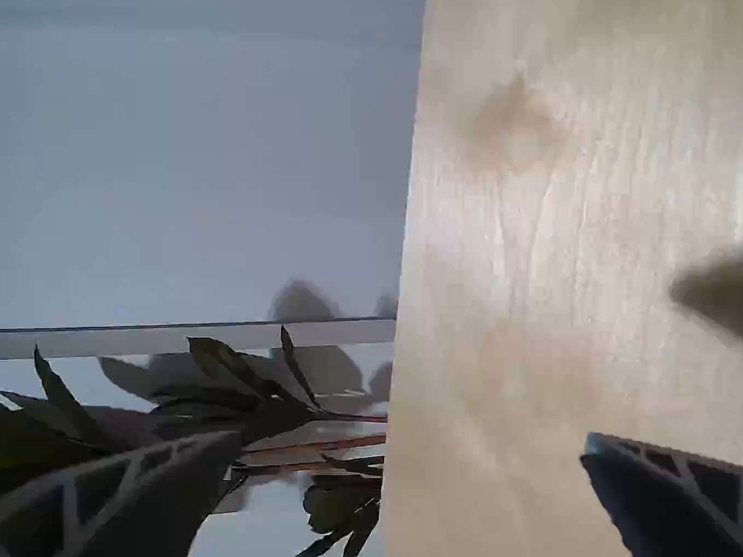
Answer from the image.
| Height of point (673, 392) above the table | 0.000 metres |
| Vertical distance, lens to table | 0.138 metres |
